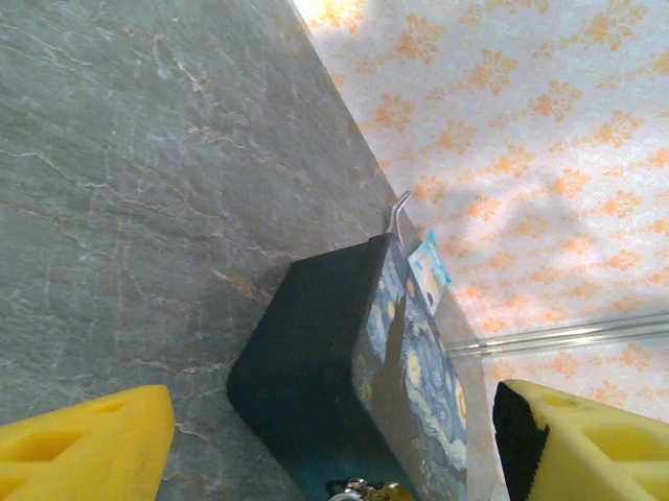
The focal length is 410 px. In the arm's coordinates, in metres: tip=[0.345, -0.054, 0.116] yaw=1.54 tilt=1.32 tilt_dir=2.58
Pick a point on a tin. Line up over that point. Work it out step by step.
Tin: at (315, 365)
Where the gripper would land: (55, 432)
Offset right in the picture ≈ 0.072 m
Offset up in the picture ≈ 0.032 m
Picture right, in the arm's axes = (cos(yaw), sin(yaw)) = (cos(1.54), sin(1.54)) = (0.031, 1.000)
Picture up, in the arm's axes = (-sin(yaw), cos(yaw)) = (-1.000, 0.031)
Move = offset right * picture right + offset up * picture up = 0.072 * (0.031, 1.000) + 0.032 * (-1.000, 0.031) = (-0.030, 0.073) m
Goal = tip + move = (0.345, -0.054) + (-0.030, 0.073) = (0.315, 0.019) m
Distance to move = sqrt((-0.030)^2 + 0.073^2) = 0.079 m
Lined up before moving (within 0.02 m)? 0.079 >= 0.02, so no
